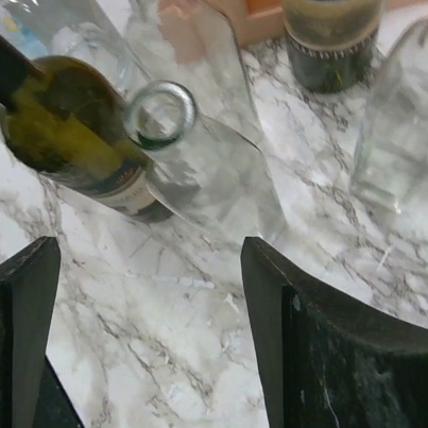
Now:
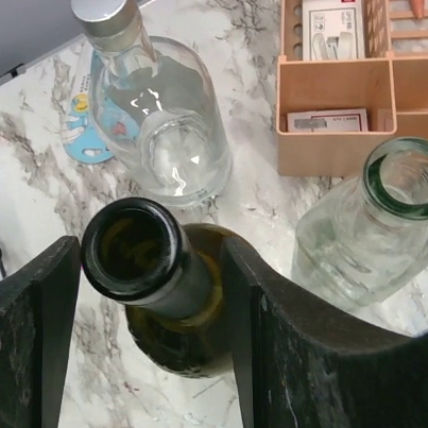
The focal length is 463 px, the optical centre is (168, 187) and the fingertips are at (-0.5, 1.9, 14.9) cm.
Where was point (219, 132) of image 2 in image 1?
[115, 36]
